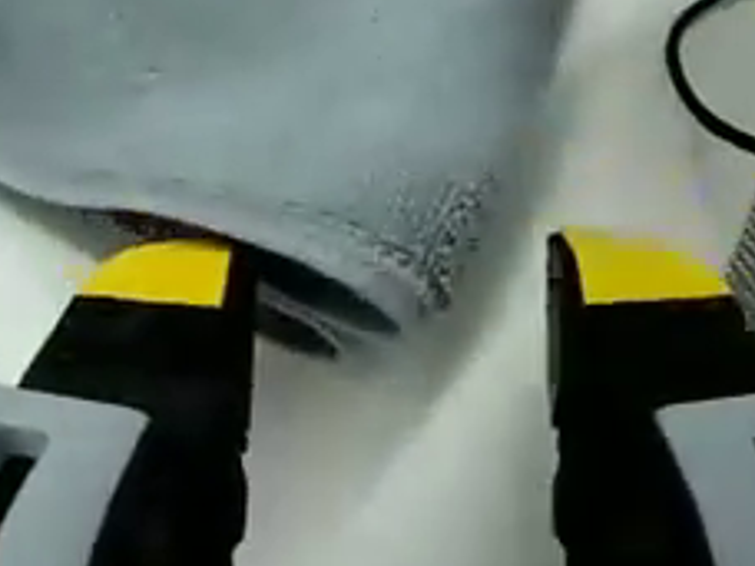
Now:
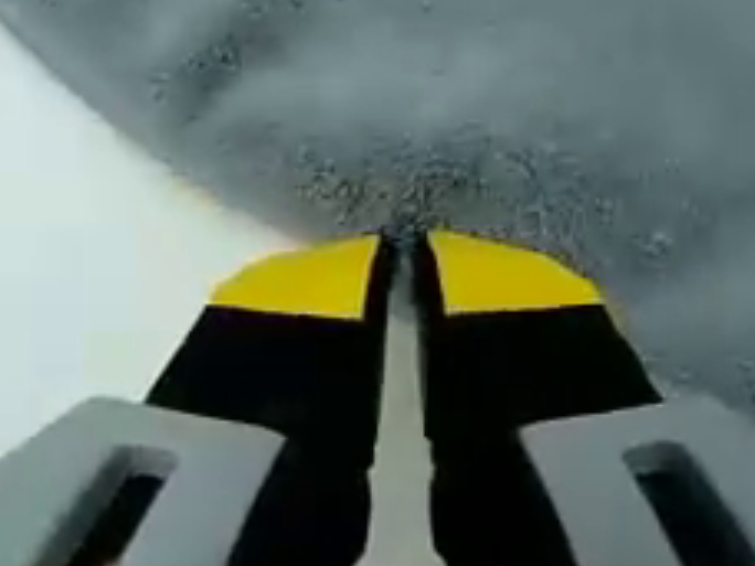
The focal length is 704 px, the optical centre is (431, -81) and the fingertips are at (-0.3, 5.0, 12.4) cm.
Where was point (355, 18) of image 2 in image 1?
[79, 26]
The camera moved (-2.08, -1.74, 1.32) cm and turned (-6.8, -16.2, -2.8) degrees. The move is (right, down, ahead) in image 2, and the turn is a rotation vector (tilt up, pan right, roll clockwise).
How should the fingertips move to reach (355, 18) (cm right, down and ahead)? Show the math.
Same point in image 1: (79, 26)
Lens distortion: too large to triangulate
Estimated depth ~ 14.7 cm
Right of the camera = (x - centre x) * depth / focal length = (355 - 431) * 14.7 / 704 = -1.6 cm
Down from the camera = (y - centre y) * depth / focal length = (18 - (-81)) * 14.7 / 704 = 2.1 cm
Offset = (right, down, depth) - fingertips = (-1.6, 2.1, 14.7) - (-0.3, 5.0, 12.4) = (-1.3, -2.9, 2.3) cm
Is that point where the fingertips would close? no
